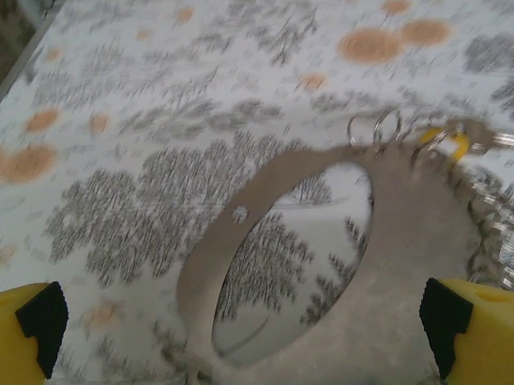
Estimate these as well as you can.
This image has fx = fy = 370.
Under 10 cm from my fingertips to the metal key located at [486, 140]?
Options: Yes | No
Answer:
No
